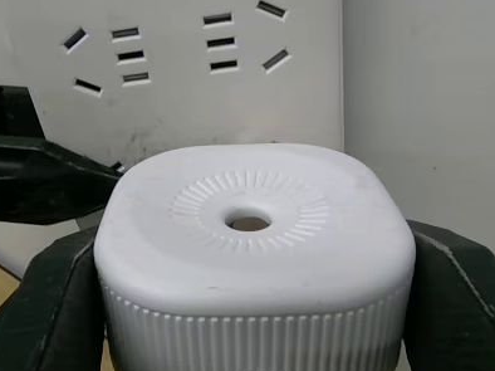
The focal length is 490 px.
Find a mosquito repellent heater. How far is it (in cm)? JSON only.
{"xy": [256, 288], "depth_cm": 7.0}
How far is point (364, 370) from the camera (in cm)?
7.7
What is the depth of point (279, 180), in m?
0.10
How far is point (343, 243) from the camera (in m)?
0.08
